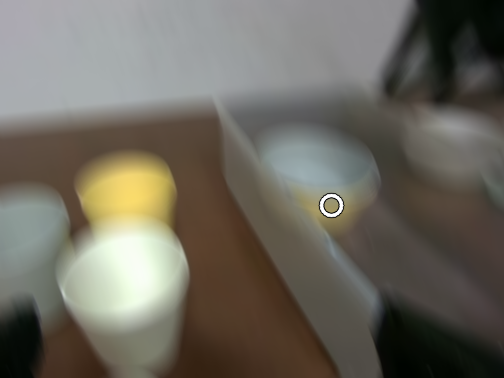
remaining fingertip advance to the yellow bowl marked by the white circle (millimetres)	215
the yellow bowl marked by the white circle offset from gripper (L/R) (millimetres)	right: 121
